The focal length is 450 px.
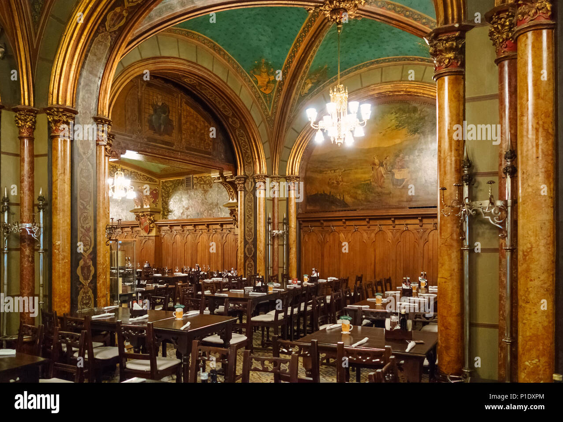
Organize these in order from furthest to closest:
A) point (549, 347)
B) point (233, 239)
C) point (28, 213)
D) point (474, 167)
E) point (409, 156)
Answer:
point (233, 239)
point (409, 156)
point (28, 213)
point (474, 167)
point (549, 347)

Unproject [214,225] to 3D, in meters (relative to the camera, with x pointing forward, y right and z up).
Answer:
(16.60, -2.47, -0.54)

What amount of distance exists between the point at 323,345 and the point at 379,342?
2.01 feet

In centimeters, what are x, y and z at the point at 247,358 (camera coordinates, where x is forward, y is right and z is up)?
(360, -27, -117)

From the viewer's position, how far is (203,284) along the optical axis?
9.13 metres

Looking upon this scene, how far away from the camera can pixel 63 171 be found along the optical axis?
6724 millimetres

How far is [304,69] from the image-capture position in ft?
39.7

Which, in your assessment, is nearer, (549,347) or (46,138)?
(549,347)

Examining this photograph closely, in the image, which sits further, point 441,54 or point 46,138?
point 46,138

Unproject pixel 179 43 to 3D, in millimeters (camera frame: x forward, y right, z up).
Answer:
(10708, -2407, 3972)

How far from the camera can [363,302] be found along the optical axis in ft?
26.1

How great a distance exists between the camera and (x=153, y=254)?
17946 mm

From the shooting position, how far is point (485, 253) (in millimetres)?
3998

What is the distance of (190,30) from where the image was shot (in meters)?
10.5

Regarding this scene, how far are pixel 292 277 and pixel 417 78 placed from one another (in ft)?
22.2

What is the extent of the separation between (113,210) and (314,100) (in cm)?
1024

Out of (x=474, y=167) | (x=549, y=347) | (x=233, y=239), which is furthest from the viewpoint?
(x=233, y=239)

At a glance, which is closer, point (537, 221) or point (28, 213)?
point (537, 221)

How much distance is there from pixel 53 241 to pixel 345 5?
6.55 metres

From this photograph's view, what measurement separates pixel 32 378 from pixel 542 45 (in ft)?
15.7

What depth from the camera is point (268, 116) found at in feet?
43.6

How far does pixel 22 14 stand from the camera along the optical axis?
6788 mm

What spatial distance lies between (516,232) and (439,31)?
2065mm
